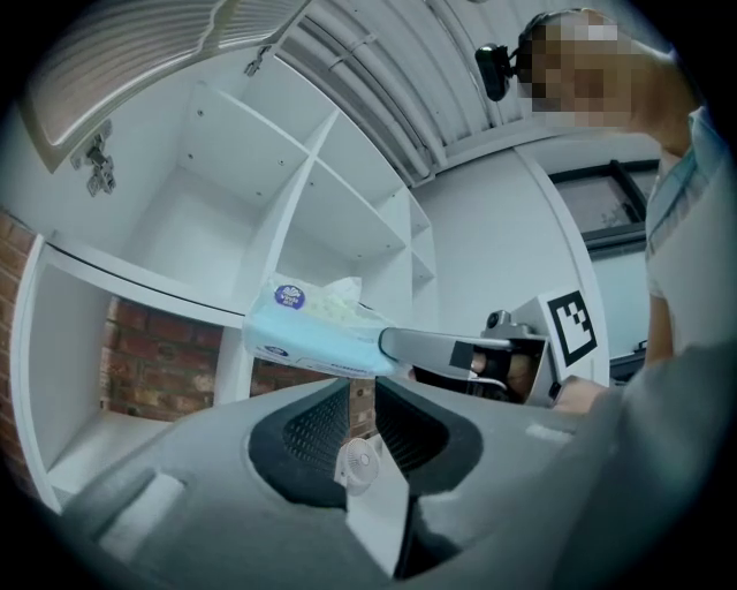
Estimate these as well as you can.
Q: Assess if the spot at column 518, row 220 is at a larger distance from the camera than the spot at column 252, row 232. (yes/no)
A: Yes.
Q: Could you estimate how much farther the spot at column 434, row 308 is from the camera than the spot at column 407, row 220 (cm)? A rough figure will do. Answer in a sentence.
A: Seen from the camera, the spot at column 434, row 308 lies further off than the spot at column 407, row 220 by about 12 cm.
Q: So how far is the spot at column 272, row 167 from the spot at column 503, row 416 (cm)? A rough figure will do. Answer in a sentence.
A: distance from the spot at column 272, row 167 to the spot at column 503, row 416 is roughly 49 cm
Q: Give the depth of the spot at column 413, row 353 relative to the camera. [cm] A rough figure will do. Answer in a sentence.
A: By my estimate, the spot at column 413, row 353 is 13 cm from the camera.
Q: How far are the spot at column 434, row 308 and the spot at column 252, row 232 from each other (cm)? A rough figure will do. Answer in a sentence.
A: The segment joining the spot at column 434, row 308 and the spot at column 252, row 232 has a length of 74 cm.
Q: Do you think the spot at column 503, row 416 or the spot at column 272, row 167 is closer to the camera? Answer in a sentence.
A: In the depth comparison of the spot at column 503, row 416 and the spot at column 272, row 167, the closer one is the spot at column 503, row 416.
